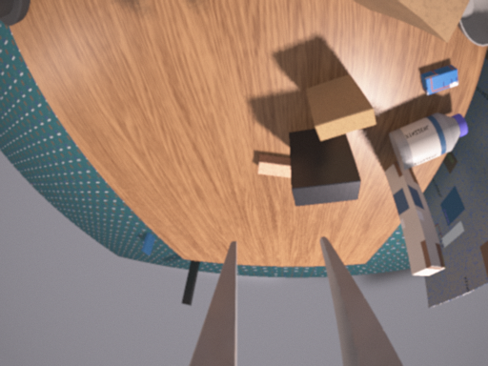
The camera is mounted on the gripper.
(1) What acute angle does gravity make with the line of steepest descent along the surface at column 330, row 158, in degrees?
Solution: 0
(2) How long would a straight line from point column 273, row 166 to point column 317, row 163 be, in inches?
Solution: 3.5
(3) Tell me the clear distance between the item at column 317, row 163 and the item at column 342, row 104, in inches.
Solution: 1.6
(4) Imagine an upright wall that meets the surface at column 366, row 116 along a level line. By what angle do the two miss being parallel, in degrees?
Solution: 89
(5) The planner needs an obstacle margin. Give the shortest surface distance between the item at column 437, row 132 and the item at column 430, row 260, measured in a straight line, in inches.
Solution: 1.0
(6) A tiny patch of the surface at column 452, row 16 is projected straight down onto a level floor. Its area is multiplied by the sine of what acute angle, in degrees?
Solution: 90
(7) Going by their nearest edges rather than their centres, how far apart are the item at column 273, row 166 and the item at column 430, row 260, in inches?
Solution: 6.0
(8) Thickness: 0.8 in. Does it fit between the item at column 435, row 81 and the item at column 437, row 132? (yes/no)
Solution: yes
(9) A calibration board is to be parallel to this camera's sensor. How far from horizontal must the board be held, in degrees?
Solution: 51
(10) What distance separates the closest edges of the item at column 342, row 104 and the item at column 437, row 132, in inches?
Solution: 3.0
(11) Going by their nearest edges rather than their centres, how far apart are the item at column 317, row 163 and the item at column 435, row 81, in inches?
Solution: 4.8
